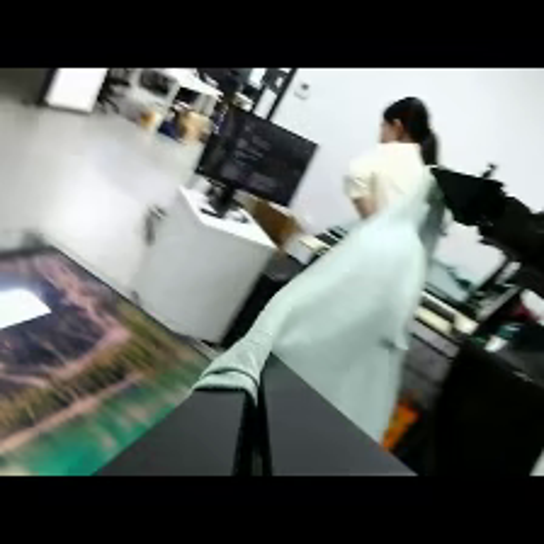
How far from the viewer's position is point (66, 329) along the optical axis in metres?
1.21

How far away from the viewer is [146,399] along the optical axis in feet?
3.70

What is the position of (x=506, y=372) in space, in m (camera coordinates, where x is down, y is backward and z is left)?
(0.258, -1.639, -0.710)

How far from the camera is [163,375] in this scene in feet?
4.04

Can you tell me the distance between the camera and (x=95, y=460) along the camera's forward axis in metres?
0.92

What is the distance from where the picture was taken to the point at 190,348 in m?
1.38

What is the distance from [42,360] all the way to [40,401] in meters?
0.12

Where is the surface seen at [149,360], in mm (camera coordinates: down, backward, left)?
(171, -1254, 224)

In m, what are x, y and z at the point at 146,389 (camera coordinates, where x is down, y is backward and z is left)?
(0.215, -1.154, 0.211)

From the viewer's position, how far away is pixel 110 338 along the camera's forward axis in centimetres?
125.4

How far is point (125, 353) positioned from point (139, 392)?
4.94 inches

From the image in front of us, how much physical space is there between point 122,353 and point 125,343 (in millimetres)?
39

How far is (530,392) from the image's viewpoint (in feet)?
5.24

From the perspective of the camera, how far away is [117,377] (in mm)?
1144

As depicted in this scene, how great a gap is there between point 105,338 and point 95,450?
1.128ft

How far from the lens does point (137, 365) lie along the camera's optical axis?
121.5 cm
